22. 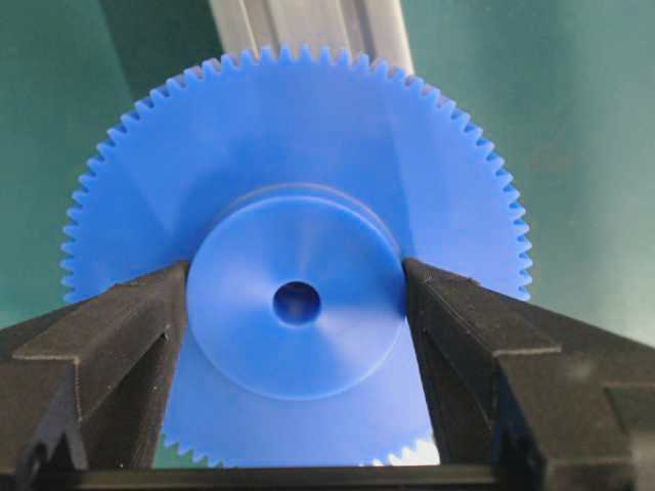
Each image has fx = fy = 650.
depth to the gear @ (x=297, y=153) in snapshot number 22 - 0.16 m
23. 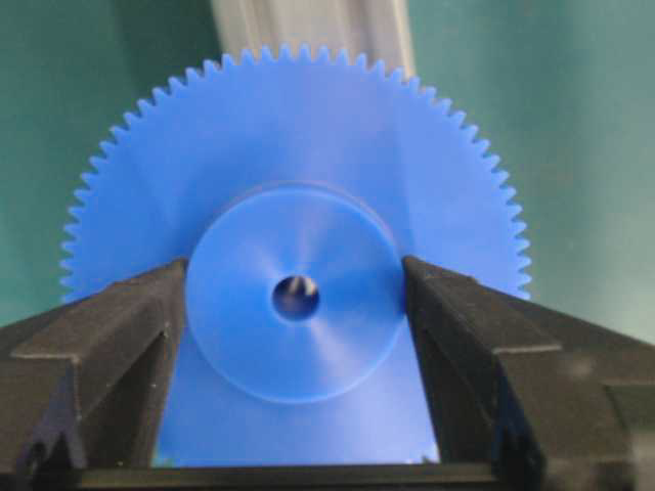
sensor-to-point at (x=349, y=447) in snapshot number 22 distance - 0.17 m
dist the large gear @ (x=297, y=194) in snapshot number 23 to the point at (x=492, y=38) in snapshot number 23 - 0.11 m
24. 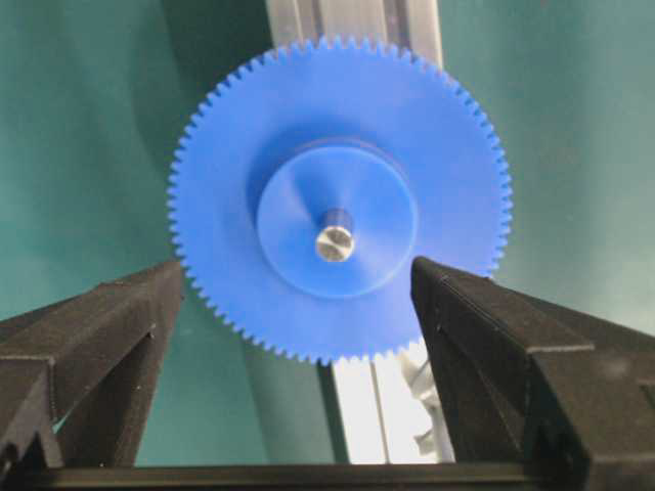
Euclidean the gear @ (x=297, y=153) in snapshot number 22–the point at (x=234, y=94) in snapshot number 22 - 0.02 m
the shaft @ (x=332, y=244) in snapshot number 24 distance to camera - 0.19 m
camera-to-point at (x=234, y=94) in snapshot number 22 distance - 0.15 m
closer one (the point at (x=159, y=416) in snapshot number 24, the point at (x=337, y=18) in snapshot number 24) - the point at (x=337, y=18) in snapshot number 24
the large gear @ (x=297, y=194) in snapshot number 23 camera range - 0.15 m
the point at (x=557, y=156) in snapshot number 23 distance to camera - 0.23 m
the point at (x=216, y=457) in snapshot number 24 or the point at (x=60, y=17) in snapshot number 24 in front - the point at (x=60, y=17) in snapshot number 24
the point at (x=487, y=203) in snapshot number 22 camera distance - 0.16 m
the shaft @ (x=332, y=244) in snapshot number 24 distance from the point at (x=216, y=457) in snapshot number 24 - 0.18 m
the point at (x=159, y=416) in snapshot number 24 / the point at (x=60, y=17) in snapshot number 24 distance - 0.19 m
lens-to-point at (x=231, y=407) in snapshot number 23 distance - 0.16 m
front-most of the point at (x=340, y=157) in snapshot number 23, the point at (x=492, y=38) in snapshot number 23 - the point at (x=340, y=157) in snapshot number 23
